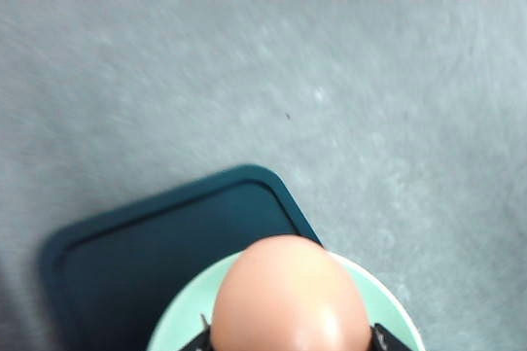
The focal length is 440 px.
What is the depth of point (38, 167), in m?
0.291
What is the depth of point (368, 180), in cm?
34.7
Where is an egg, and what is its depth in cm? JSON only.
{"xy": [292, 331], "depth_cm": 9.9}
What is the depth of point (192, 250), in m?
0.284
